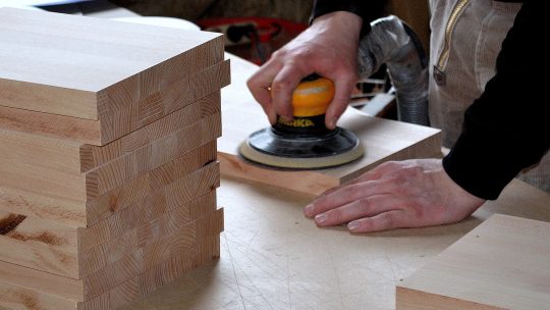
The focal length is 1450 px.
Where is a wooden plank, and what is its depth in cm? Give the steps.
Position in the image: (320, 179)
Endpoints: (224, 131), (438, 155)
Size in the image = √((438 − 224)² + (155 − 131)²) = 215 px
True size ≈ 28.5 cm
Distance from the camera = focal length × true size / size in the image = 1450 × 28.5 / 215 = 192.2 cm
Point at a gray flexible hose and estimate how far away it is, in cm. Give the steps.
Position in the image: (398, 65)
Endpoints: (377, 19), (426, 124)
Size in the image = √((426 − 377)² + (124 − 19)²) = 116 px
True size ≈ 17.3 cm
Distance from the camera = focal length × true size / size in the image = 1450 × 17.3 / 116 = 216.2 cm
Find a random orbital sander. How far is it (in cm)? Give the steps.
Position in the image: (304, 134)
Endpoints: (245, 158), (346, 130)
Size in the image = √((346 − 245)² + (158 − 130)²) = 105 px
True size ≈ 13.5 cm
Distance from the camera = focal length × true size / size in the image = 1450 × 13.5 / 105 = 186.4 cm
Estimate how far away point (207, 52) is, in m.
1.569
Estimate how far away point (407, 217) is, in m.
1.723
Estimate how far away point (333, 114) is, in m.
1.882
